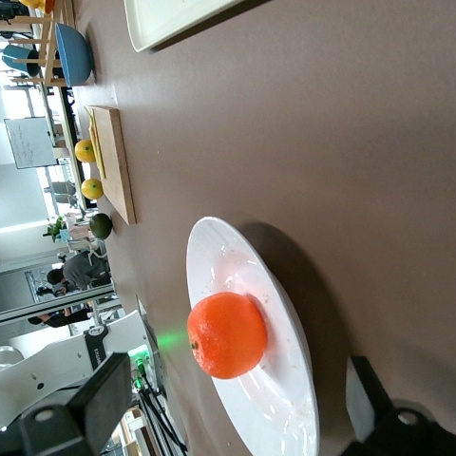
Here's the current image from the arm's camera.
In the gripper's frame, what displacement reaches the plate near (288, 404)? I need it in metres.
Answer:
right 0.031 metres / down 0.105 metres / forward 0.136 metres
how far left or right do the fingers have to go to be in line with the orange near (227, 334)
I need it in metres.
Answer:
left 0.020 metres
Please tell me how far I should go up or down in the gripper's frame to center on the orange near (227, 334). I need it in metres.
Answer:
down 0.041 metres
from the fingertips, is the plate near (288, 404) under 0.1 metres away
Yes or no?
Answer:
no
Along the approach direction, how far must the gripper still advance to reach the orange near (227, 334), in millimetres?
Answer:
approx. 130 millimetres
